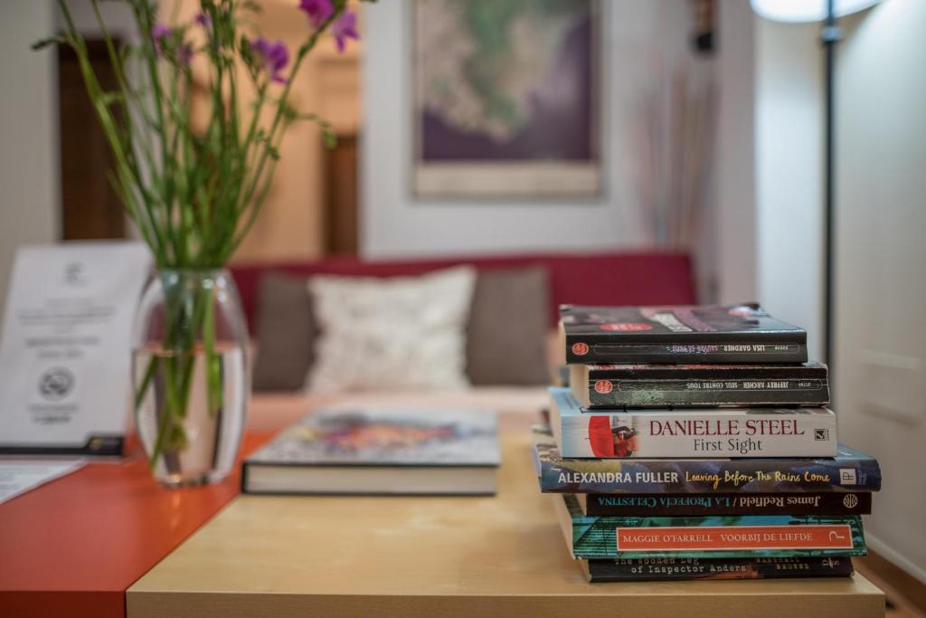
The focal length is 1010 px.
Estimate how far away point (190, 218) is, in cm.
102.7
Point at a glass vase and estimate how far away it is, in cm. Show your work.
Location: (190, 375)
Edge pixels: (190, 270), (190, 484)
Size in pixels = 484 − 270 = 214 px
Real size ≈ 21.6 cm
Depth = focal length × real size / size in pixels = 1010 × 21.6 / 214 = 101.9 cm
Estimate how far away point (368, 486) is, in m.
1.020
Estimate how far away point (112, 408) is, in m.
1.135
